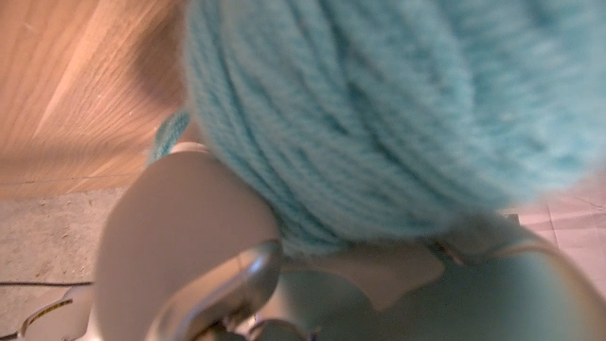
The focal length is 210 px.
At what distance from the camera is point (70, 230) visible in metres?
0.654

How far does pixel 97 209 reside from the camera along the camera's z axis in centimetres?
70.8

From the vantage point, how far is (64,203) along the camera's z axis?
2.147 ft

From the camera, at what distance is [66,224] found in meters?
0.650

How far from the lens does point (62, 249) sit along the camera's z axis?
2.082 feet

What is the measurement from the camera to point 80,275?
0.657m

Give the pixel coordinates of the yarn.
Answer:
(379,105)

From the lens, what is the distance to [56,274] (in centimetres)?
61.9

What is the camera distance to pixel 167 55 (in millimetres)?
172
